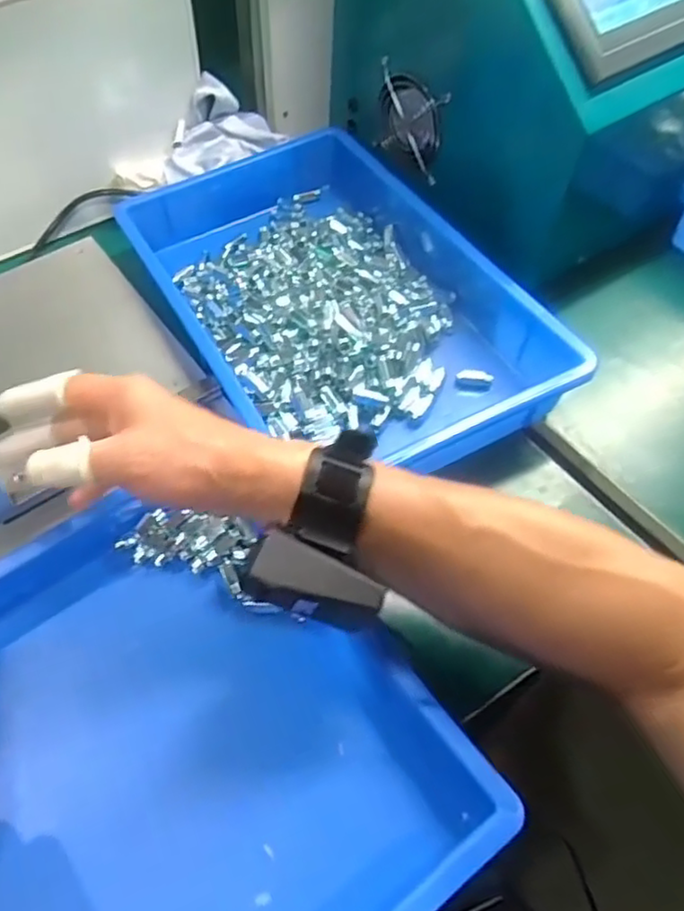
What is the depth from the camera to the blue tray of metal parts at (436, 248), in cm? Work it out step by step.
Edges: (181, 181), (485, 448)
Physical size parallel to the image plane: about 34.6 cm
Size in pixels = sqrt((485 - 181)^2 + (448 - 181)^2) = 405 px
Focal length: about 660 px
Distance = focal length * physical size / size in pixels = 660 * 34.6 / 405 = 56.4 cm
